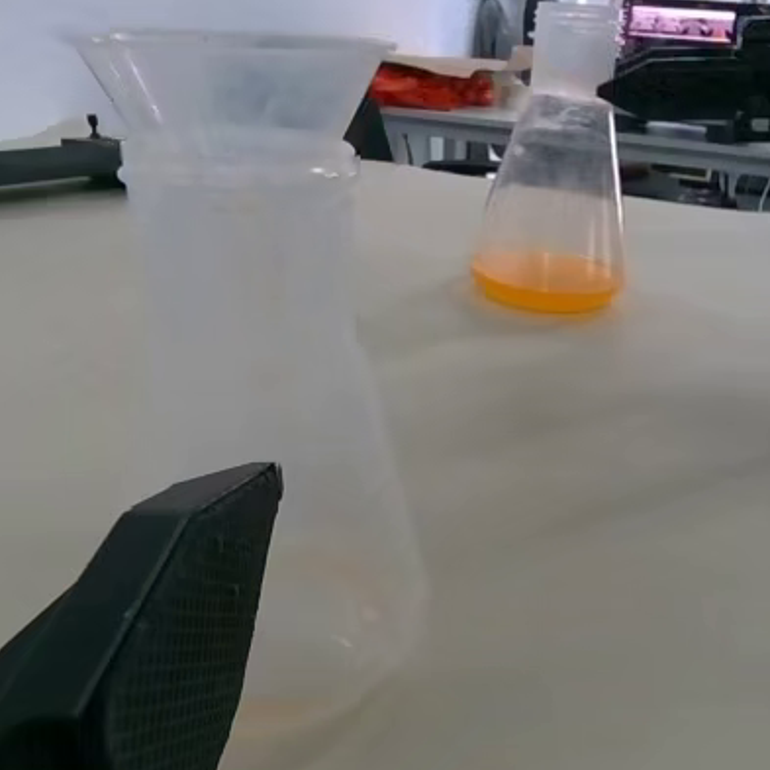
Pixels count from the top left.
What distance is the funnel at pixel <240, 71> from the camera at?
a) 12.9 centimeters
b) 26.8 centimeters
a) 12.9 centimeters

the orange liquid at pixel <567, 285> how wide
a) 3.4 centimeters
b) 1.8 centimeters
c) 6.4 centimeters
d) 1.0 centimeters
a) 3.4 centimeters

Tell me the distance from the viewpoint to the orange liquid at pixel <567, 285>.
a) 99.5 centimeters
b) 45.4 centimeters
b) 45.4 centimeters

